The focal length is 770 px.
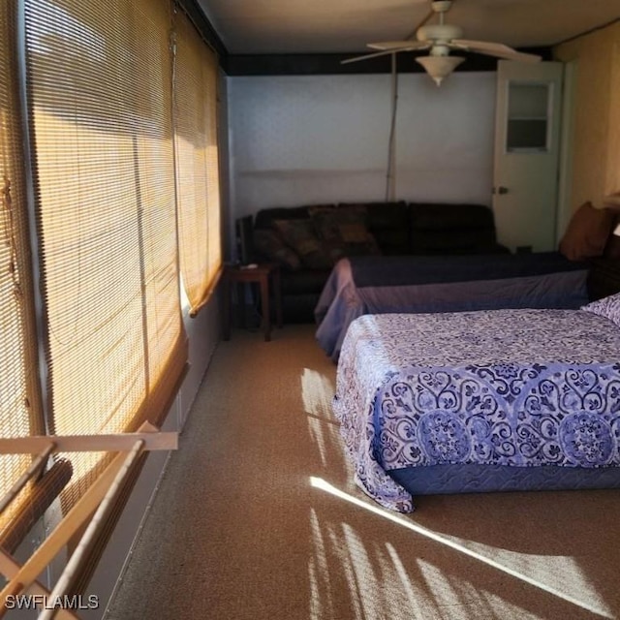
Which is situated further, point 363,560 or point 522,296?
point 522,296

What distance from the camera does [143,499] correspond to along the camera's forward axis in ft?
9.78

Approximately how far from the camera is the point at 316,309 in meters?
5.64

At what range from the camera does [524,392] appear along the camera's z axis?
120 inches

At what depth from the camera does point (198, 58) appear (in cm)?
444

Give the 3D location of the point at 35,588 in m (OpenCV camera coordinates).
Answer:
(-0.50, 0.51, 1.41)

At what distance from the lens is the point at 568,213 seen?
21.8 feet

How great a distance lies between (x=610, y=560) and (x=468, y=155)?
4.90m

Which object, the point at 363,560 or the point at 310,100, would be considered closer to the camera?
the point at 363,560

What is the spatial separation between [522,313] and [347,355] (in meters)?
0.97

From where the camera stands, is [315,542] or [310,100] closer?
[315,542]

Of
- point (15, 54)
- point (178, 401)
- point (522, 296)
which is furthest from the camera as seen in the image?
point (522, 296)

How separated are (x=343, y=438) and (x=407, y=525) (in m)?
0.93

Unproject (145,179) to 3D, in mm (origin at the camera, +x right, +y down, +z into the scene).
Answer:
(-613, -487, 2891)

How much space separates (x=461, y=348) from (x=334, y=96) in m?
4.10

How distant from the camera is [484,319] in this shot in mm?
3924

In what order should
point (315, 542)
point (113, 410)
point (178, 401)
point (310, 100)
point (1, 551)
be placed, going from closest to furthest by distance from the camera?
point (1, 551) < point (113, 410) < point (315, 542) < point (178, 401) < point (310, 100)

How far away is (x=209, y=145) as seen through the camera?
5195 mm

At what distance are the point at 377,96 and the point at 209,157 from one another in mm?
2281

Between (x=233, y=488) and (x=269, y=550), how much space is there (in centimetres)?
56

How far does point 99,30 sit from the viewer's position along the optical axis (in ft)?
7.10

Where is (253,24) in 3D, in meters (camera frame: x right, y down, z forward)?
(-0.39, -1.95, 5.29)

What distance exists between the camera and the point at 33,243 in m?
1.67
